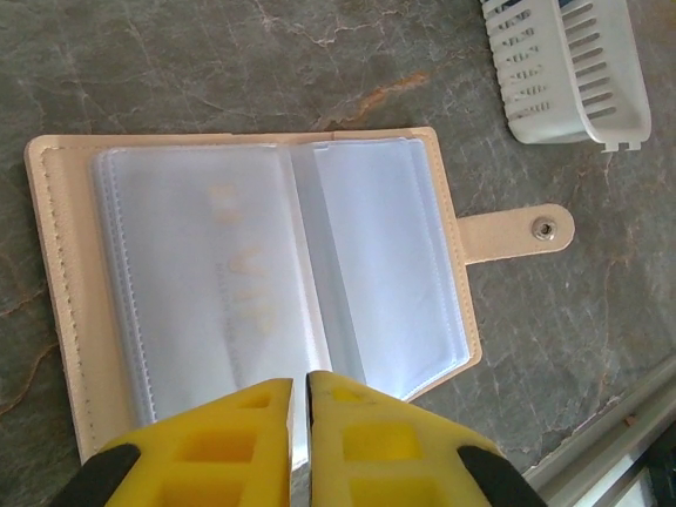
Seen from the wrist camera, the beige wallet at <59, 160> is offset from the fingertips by 5.8 centimeters left.
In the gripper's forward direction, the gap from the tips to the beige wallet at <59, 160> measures 3.5 centimeters.
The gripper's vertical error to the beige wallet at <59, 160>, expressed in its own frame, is 3.9 centimeters up.
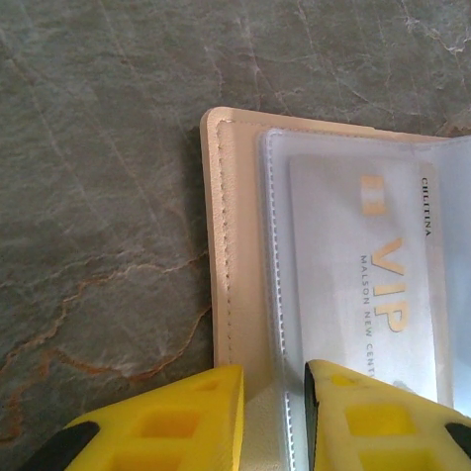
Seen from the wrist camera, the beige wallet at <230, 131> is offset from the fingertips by 1.1 centimeters left.
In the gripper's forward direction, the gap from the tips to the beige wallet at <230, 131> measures 2.7 centimeters.
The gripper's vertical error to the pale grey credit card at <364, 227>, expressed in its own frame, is 2.8 centimeters up.
